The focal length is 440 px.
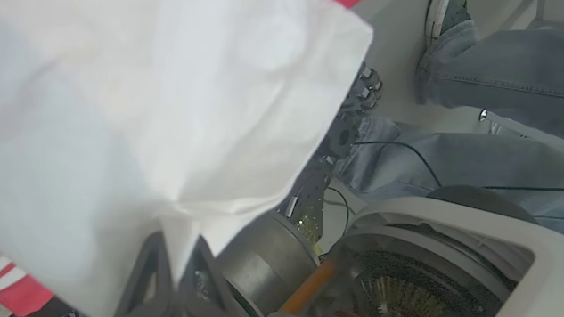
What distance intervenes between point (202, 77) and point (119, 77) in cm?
2.5

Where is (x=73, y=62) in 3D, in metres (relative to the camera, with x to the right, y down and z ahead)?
(-0.056, -0.026, 0.113)

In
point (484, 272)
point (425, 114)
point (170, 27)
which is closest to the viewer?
point (170, 27)

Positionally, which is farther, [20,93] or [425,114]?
[425,114]

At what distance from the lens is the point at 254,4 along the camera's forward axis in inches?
5.60

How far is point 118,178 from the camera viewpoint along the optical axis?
11.9 centimetres

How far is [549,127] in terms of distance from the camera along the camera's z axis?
0.635 m

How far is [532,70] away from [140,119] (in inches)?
25.01

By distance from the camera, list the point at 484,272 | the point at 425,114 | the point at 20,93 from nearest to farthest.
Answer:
the point at 20,93 < the point at 484,272 < the point at 425,114

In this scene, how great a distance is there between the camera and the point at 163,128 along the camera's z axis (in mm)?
127

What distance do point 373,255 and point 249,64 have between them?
186mm

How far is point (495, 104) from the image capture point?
665 mm

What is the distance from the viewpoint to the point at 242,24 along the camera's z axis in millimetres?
140

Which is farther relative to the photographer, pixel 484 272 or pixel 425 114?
pixel 425 114

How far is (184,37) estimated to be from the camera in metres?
0.129

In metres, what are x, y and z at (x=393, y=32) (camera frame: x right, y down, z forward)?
(0.137, -0.158, 0.617)

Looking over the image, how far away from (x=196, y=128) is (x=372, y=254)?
0.623ft

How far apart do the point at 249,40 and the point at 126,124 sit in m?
0.047

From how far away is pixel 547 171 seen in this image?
1.719 ft

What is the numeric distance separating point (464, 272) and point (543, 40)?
1.647 ft

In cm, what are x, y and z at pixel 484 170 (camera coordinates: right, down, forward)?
(22.3, 1.6, 54.7)

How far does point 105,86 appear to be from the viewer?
118 millimetres
